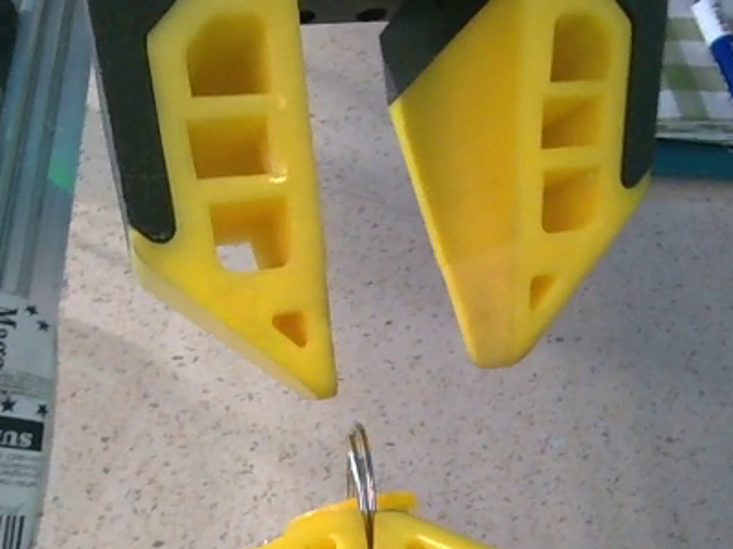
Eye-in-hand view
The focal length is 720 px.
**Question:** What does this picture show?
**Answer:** A pair of yellow and black gripper fingers is above a pale speckled surface, with a yellow object with a metal loop below and packaging, cloth and a pen-like item near the edges.

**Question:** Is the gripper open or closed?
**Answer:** The gripper is open, with a gap between its two fingers.

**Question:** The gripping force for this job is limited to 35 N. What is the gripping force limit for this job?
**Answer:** The gripping force limit is 35 N.

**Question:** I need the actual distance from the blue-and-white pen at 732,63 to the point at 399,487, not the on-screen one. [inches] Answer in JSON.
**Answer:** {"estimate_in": 15.8}

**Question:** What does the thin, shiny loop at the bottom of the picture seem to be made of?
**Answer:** Metal wire

